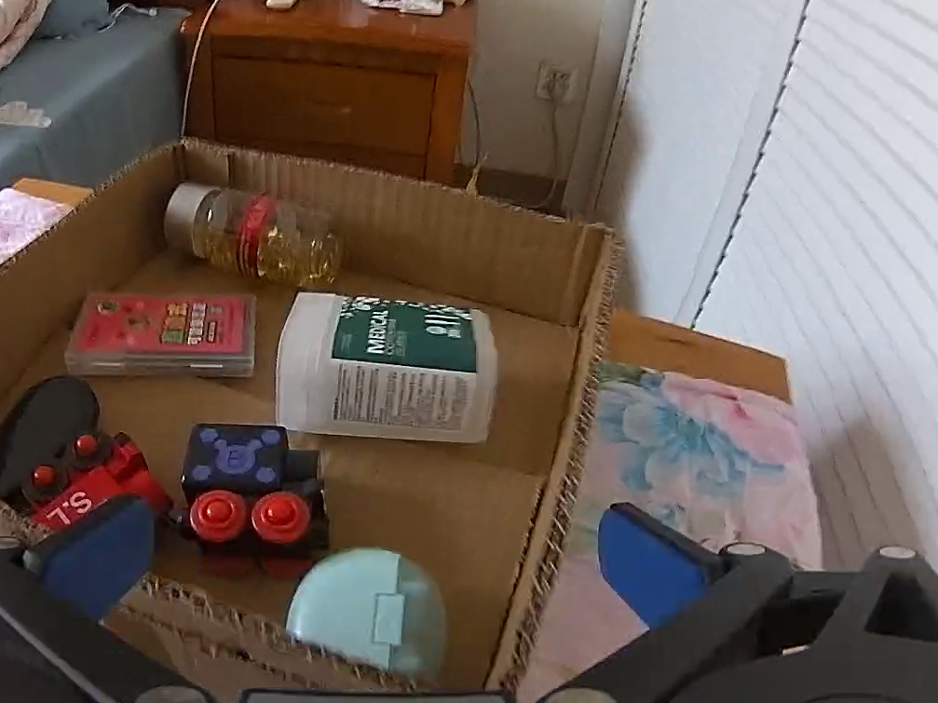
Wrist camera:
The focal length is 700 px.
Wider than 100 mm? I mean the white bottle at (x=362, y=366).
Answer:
No.
